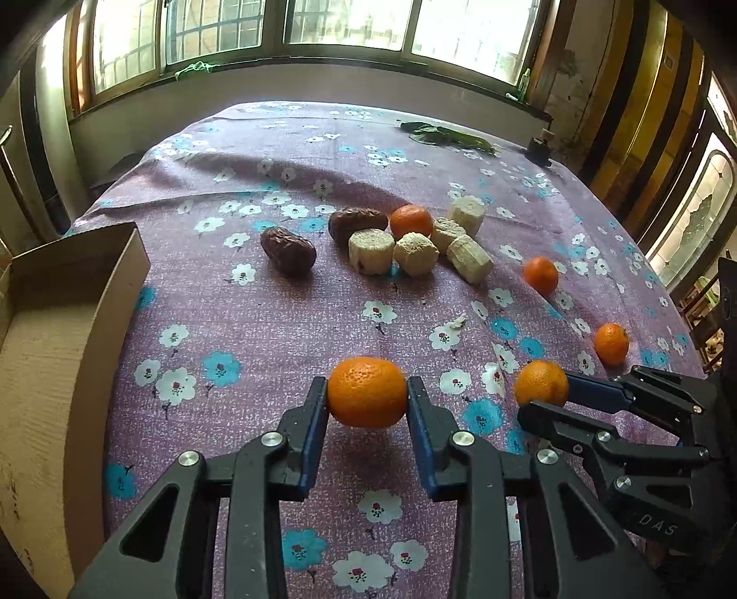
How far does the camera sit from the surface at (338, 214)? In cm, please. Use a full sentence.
From where the picture was taken, the surface at (338, 214) is about 20 cm away.
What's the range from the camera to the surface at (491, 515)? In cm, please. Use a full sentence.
In this image, the depth of the surface at (491, 515) is roughly 5 cm.
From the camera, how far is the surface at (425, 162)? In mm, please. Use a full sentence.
The distance from the camera to the surface at (425, 162) is 360 mm.
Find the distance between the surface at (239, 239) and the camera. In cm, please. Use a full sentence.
The camera is separated from the surface at (239, 239) by 21 cm.
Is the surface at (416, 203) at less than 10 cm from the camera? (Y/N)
N.
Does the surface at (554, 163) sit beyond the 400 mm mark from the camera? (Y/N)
Y.
